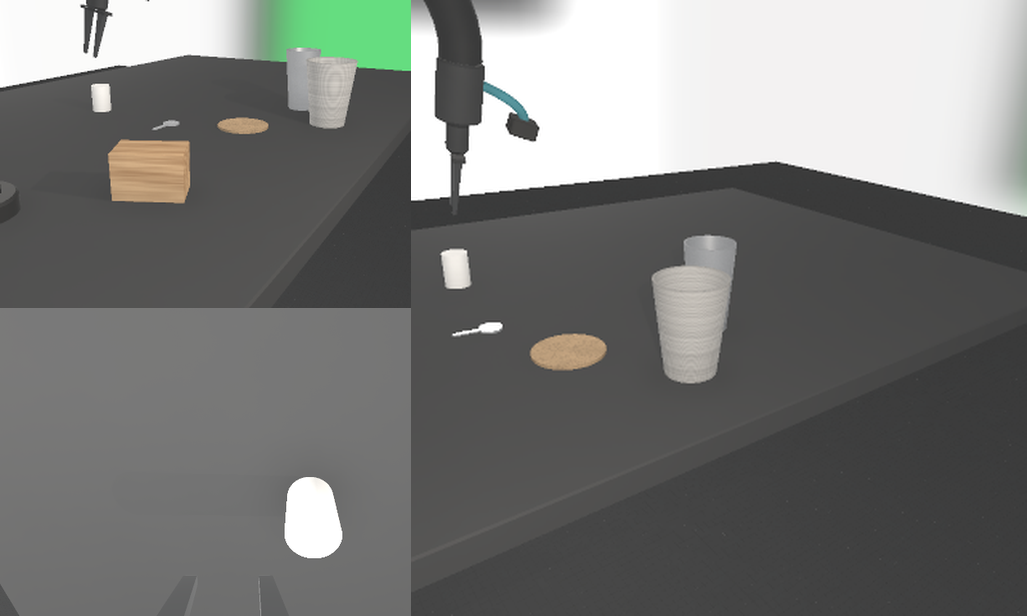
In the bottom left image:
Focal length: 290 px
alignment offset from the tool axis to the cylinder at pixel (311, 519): right: 2 in, then up: 0 in
